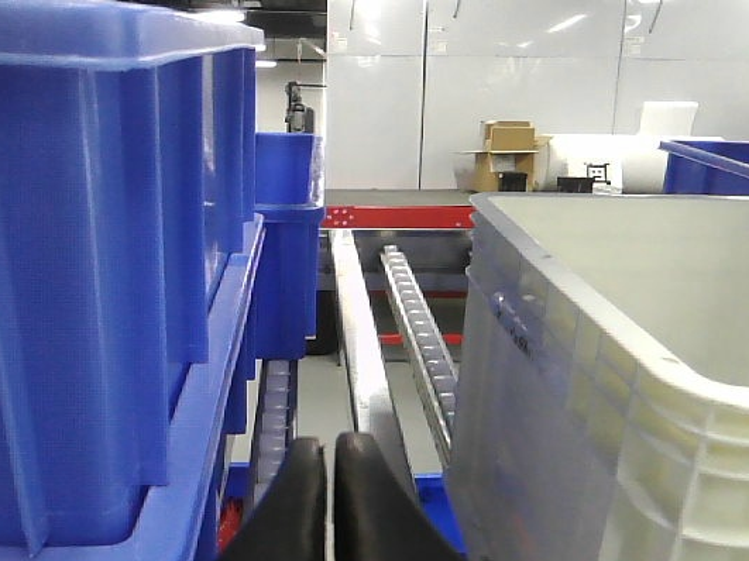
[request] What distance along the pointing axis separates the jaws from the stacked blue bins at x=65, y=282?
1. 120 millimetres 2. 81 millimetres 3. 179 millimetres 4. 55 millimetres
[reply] 2
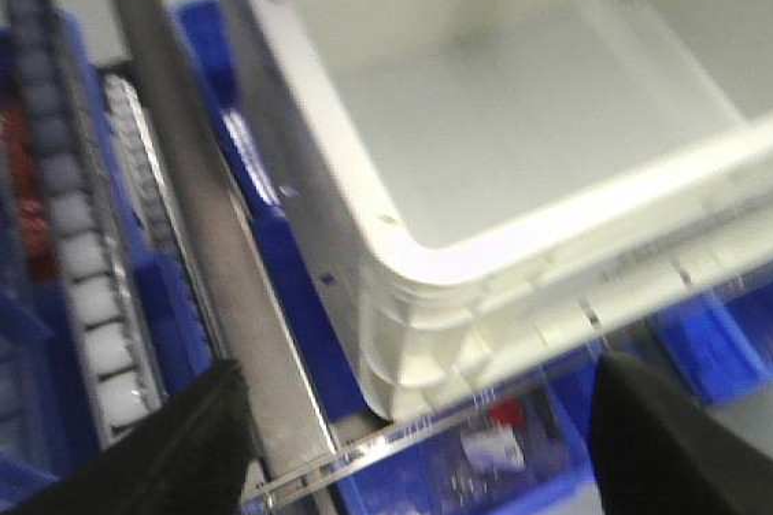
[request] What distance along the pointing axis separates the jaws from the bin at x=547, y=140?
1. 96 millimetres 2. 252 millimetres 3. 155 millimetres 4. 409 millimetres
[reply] 4
